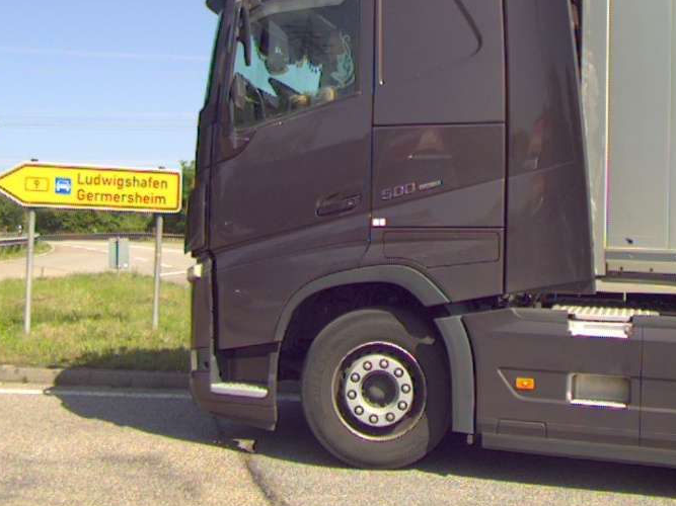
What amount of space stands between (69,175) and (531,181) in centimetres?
746

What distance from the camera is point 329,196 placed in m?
6.39

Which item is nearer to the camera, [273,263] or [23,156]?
[273,263]

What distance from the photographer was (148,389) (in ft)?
28.1

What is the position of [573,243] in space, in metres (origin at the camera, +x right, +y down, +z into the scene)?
(1.39, -0.06, 5.96)

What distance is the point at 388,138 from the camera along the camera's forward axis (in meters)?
6.22

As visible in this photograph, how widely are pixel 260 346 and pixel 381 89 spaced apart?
6.03 ft

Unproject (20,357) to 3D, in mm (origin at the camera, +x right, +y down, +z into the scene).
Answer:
(-2992, 953, 9347)

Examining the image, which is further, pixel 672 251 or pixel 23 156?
pixel 23 156

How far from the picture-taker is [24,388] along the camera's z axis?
852 centimetres

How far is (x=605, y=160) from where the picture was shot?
20.3ft

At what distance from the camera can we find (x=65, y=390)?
27.9 ft

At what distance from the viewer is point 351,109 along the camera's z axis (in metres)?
6.31

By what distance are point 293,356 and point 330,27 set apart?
8.15ft

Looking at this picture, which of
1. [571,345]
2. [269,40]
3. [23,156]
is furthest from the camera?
[23,156]

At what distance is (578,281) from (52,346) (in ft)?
19.1

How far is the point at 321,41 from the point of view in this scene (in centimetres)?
795

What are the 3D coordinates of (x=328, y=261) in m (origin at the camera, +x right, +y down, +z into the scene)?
(-0.06, 0.05, 6.33)

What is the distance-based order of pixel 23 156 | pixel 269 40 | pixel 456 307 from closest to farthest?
pixel 269 40, pixel 456 307, pixel 23 156

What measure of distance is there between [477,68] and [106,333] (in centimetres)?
662

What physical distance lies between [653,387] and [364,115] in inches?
92.5

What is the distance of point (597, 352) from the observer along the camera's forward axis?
5.89 meters

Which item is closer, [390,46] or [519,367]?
[519,367]
